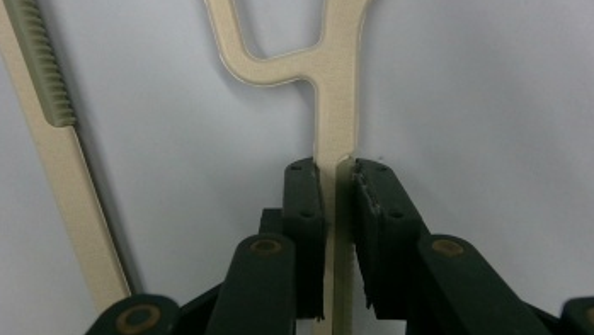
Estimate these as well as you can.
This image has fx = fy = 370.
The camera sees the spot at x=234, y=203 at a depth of 11.1 cm.
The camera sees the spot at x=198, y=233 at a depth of 11.3 cm.
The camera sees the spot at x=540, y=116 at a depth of 10.5 cm.
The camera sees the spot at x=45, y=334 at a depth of 12.0 cm.
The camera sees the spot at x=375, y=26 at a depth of 9.8 cm.
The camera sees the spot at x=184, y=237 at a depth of 11.3 cm.
